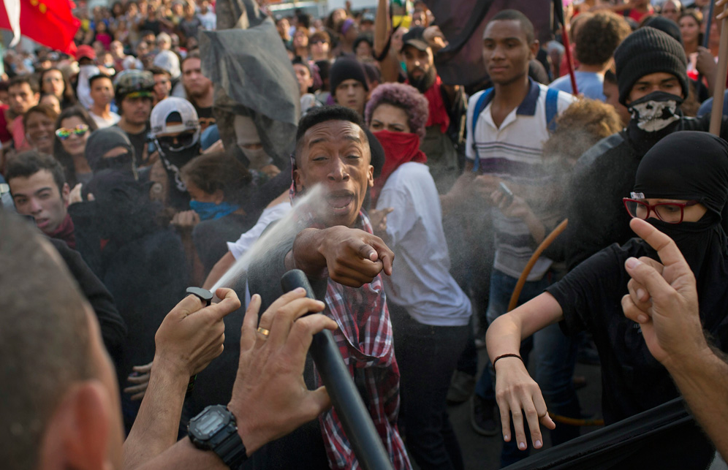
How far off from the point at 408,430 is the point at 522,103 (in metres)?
2.14

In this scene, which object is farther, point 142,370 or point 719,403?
point 142,370

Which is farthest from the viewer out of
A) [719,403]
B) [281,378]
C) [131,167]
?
[131,167]

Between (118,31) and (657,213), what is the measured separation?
19175 millimetres

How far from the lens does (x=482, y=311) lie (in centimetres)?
459

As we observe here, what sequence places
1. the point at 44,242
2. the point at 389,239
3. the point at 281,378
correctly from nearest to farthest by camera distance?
1. the point at 44,242
2. the point at 281,378
3. the point at 389,239

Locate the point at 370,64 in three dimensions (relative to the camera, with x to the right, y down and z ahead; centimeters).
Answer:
(6, -162, 610)

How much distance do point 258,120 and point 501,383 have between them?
275cm

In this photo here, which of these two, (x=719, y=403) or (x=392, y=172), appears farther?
(x=392, y=172)

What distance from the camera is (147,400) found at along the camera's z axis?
1585 millimetres

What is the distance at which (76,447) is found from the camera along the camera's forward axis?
80cm

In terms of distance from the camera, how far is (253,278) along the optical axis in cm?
232

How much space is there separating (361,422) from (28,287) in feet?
1.88

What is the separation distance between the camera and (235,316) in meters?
2.80

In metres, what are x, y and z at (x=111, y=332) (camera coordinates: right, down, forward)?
(-1.16, 0.45, 2.90)

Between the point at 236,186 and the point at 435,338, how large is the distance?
1.69 metres

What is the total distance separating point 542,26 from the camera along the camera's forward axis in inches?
193

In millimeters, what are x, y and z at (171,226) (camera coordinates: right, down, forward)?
(-1207, -51, 3966)

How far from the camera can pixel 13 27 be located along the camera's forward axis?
242 inches

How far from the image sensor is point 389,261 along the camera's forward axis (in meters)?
1.79

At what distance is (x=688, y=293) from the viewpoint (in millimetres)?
1647

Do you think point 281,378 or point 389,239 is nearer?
point 281,378

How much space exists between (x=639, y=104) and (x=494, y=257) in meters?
1.27
